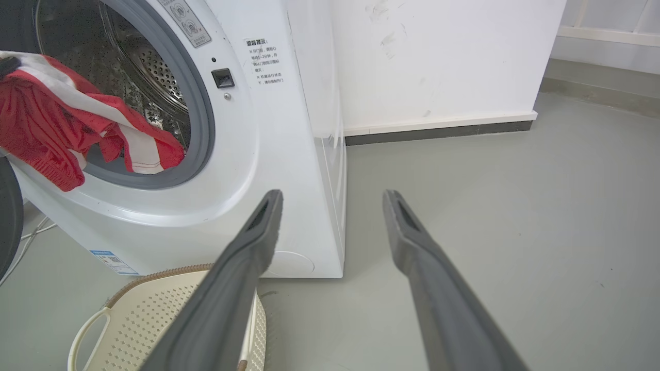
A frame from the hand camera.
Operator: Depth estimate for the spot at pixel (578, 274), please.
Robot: 51.7 centimetres.
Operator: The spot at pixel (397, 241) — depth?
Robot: 9.0 centimetres.
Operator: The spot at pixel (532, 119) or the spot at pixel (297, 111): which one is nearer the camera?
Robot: The spot at pixel (297, 111).
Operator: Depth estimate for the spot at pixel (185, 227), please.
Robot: 49.0 centimetres.
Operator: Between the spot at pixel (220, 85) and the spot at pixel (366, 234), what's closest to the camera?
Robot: The spot at pixel (220, 85).
